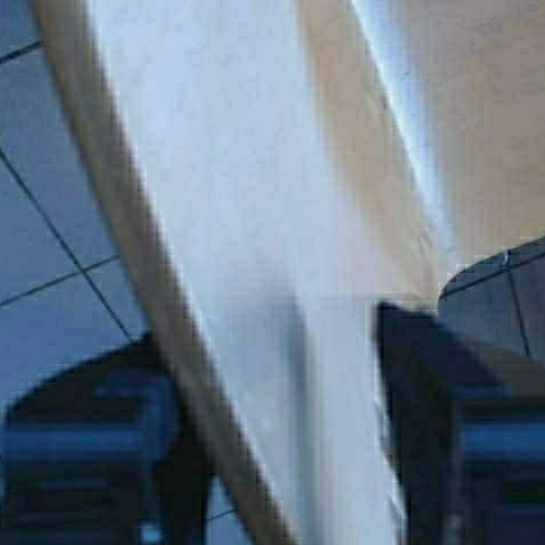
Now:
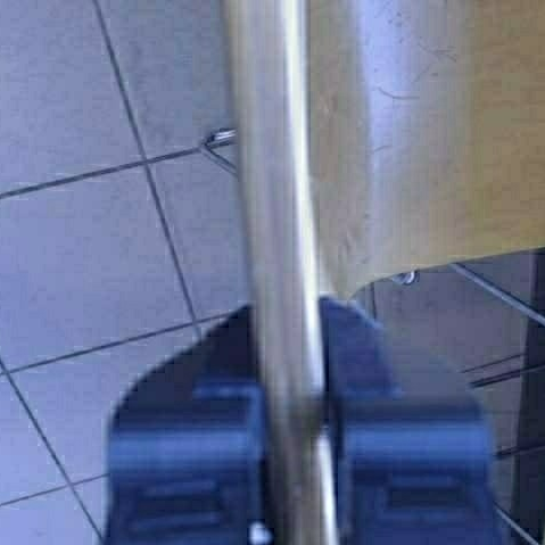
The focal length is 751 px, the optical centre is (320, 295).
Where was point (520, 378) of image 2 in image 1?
out of view
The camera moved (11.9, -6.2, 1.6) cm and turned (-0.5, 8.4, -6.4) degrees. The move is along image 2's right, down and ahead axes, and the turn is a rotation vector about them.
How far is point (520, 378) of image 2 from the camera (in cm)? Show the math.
Same point in image 1: out of view, so can't triangulate
Depth: about 126.5 cm
